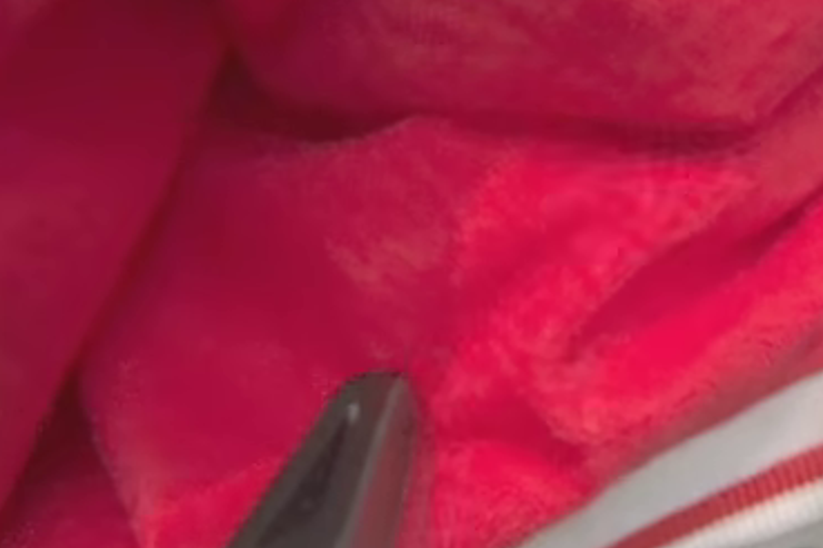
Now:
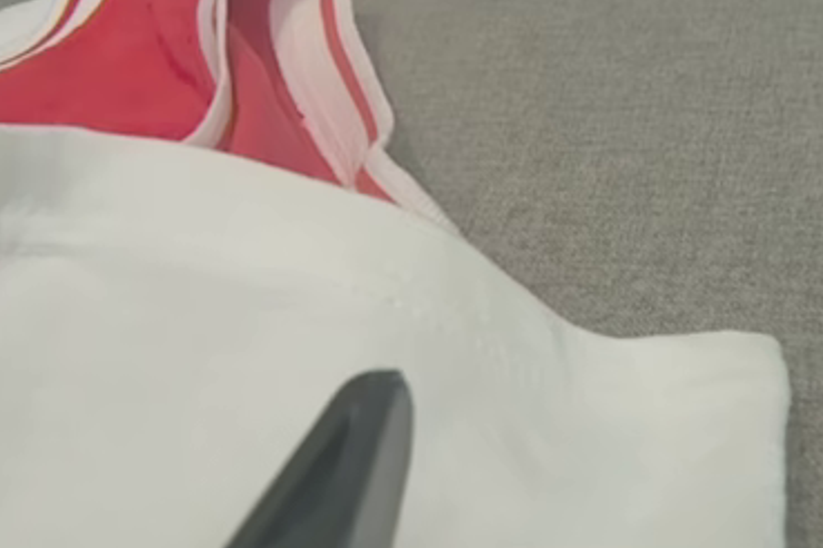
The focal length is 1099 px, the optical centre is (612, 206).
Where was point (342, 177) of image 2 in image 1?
hidden
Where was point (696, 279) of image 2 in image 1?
out of view
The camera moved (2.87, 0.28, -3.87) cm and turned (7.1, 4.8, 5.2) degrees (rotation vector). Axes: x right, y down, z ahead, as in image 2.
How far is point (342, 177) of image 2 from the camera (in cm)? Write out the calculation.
Same point in image 1: hidden, so can't triangulate
Depth by eye: about 21.5 cm
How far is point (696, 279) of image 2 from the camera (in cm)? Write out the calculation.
Same point in image 1: out of view, so can't triangulate
Depth by eye: about 19.0 cm
